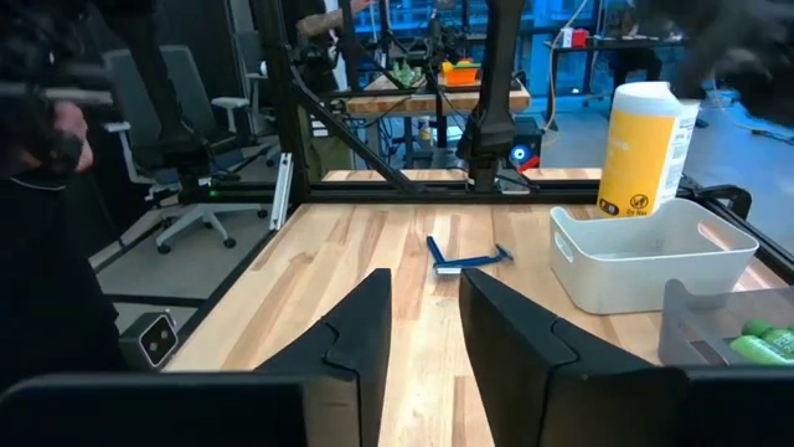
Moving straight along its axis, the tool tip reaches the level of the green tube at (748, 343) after 219 mm.
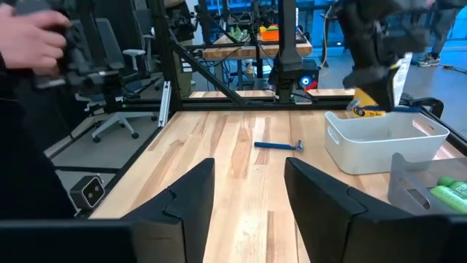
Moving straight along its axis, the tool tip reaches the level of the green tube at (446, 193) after 217 mm.
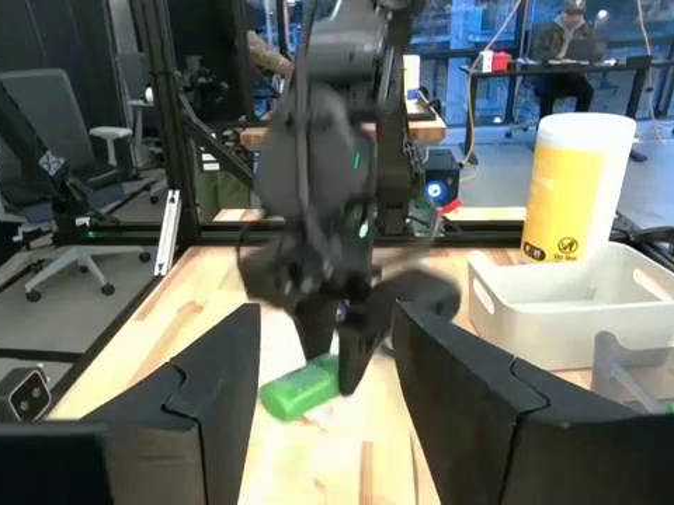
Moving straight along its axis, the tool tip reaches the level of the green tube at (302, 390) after 197 mm.
